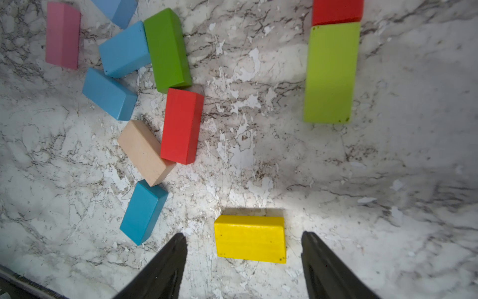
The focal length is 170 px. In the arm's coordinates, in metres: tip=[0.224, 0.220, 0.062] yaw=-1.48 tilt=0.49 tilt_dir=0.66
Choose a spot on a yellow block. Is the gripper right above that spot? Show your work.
Yellow block: pixel (249, 237)
Where the gripper would land: (258, 205)
Error right in the image ≈ -0.005 m
Error up in the image ≈ -0.021 m
Image right, in the arm's axes = (cos(yaw), sin(yaw)) = (cos(-1.48), sin(-1.48)) = (0.091, -0.996)
Image up, in the arm's axes = (-sin(yaw), cos(yaw)) = (0.996, 0.091)
Move = error right × image right + error up × image up = -0.005 × (0.091, -0.996) + (-0.021) × (0.996, 0.091) = (-0.021, 0.003) m
New position = tip + move = (0.224, 0.220) + (-0.021, 0.003) = (0.203, 0.223) m
Distance to move = √((-0.021)² + 0.003²) = 0.021 m
Lined up (within 0.02 m)? 0.021 ≥ 0.02, so no
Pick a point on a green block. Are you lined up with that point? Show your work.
Green block: pixel (334, 39)
Where the gripper would land: (258, 205)
Error right in the image ≈ 0.052 m
Error up in the image ≈ 0.118 m
Image right, in the arm's axes = (cos(yaw), sin(yaw)) = (cos(-1.48), sin(-1.48)) = (0.091, -0.996)
Image up, in the arm's axes = (-sin(yaw), cos(yaw)) = (0.996, 0.091)
Move = error right × image right + error up × image up = 0.052 × (0.091, -0.996) + 0.118 × (0.996, 0.091) = (0.122, -0.041) m
New position = tip + move = (0.224, 0.220) + (0.122, -0.041) = (0.346, 0.179) m
Distance to move = √(0.122² + (-0.041)²) = 0.129 m
Lined up (within 0.02 m)? 0.129 ≥ 0.02, so no
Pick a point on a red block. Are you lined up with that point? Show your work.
Red block: pixel (183, 113)
Where the gripper would land: (258, 205)
Error right in the image ≈ -0.065 m
Error up in the image ≈ 0.076 m
Image right, in the arm's axes = (cos(yaw), sin(yaw)) = (cos(-1.48), sin(-1.48)) = (0.091, -0.996)
Image up, in the arm's axes = (-sin(yaw), cos(yaw)) = (0.996, 0.091)
Move = error right × image right + error up × image up = -0.065 × (0.091, -0.996) + 0.076 × (0.996, 0.091) = (0.070, 0.072) m
New position = tip + move = (0.224, 0.220) + (0.070, 0.072) = (0.294, 0.292) m
Distance to move = √(0.070² + 0.072²) = 0.100 m
Lined up (within 0.02 m)? 0.100 ≥ 0.02, so no
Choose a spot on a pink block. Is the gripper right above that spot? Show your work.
Pink block: pixel (63, 16)
Where the gripper would land: (258, 205)
Error right in the image ≈ -0.210 m
Error up in the image ≈ 0.176 m
Image right, in the arm's axes = (cos(yaw), sin(yaw)) = (cos(-1.48), sin(-1.48)) = (0.091, -0.996)
Image up, in the arm's axes = (-sin(yaw), cos(yaw)) = (0.996, 0.091)
Move = error right × image right + error up × image up = -0.210 × (0.091, -0.996) + 0.176 × (0.996, 0.091) = (0.156, 0.225) m
New position = tip + move = (0.224, 0.220) + (0.156, 0.225) = (0.380, 0.445) m
Distance to move = √(0.156² + 0.225²) = 0.274 m
Lined up (within 0.02 m)? 0.274 ≥ 0.02, so no
